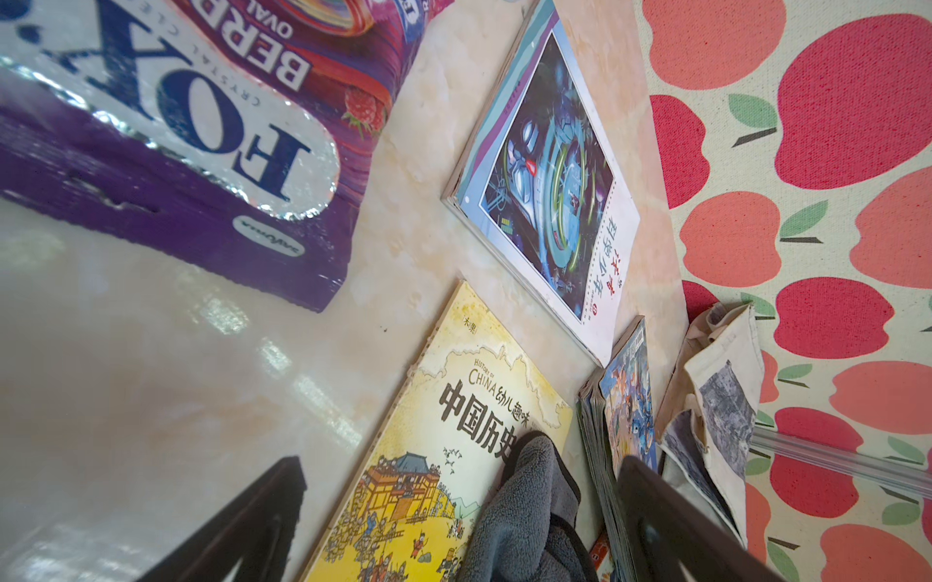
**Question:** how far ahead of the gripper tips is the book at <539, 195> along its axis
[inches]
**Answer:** about 7.5 inches

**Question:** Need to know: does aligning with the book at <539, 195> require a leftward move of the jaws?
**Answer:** no

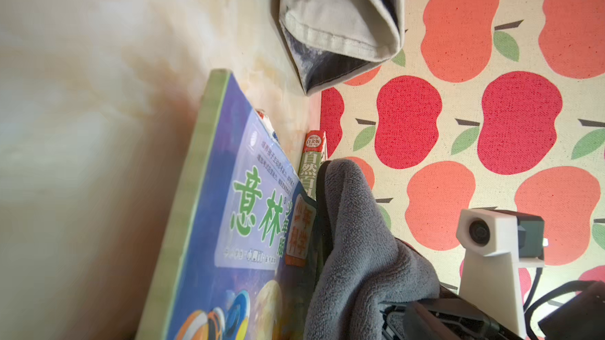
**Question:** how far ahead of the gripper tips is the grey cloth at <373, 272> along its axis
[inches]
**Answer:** about 2.0 inches

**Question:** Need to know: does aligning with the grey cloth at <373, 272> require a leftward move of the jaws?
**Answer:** no

